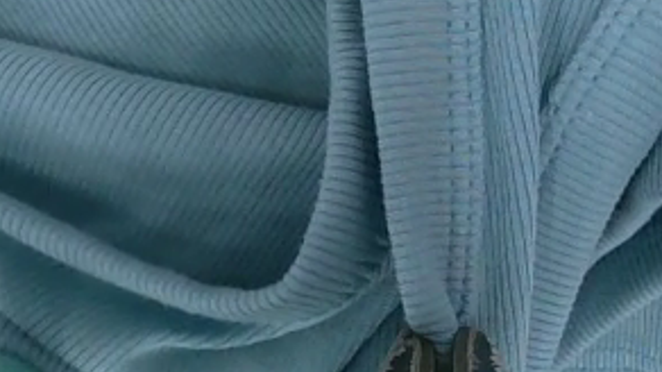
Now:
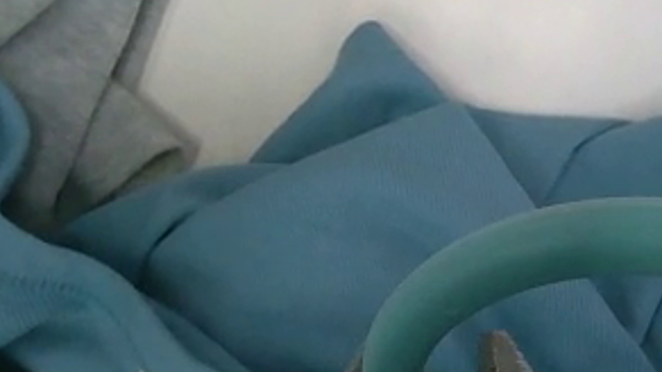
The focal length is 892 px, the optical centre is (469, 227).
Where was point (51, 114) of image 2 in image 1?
out of view
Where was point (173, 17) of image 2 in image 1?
out of view
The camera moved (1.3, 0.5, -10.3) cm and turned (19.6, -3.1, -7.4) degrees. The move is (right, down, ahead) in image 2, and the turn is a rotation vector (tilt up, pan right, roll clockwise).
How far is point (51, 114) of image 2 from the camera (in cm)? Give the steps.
Match in image 1: out of view, so can't triangulate
Depth: about 28.8 cm
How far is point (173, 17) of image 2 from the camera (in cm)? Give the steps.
Match in image 1: out of view, so can't triangulate
Depth: about 30.7 cm
